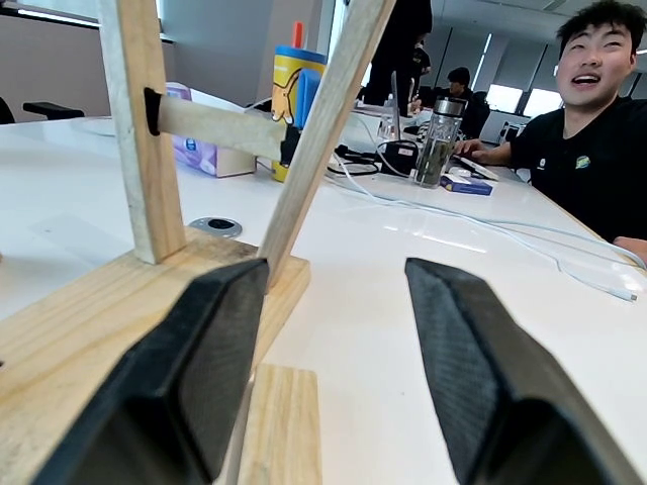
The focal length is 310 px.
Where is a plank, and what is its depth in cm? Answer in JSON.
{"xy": [281, 447], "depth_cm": 13.5}
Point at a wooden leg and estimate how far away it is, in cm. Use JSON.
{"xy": [367, 20], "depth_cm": 16.2}
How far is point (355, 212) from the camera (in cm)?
47.6
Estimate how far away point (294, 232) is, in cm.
21.2
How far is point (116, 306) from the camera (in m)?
0.188
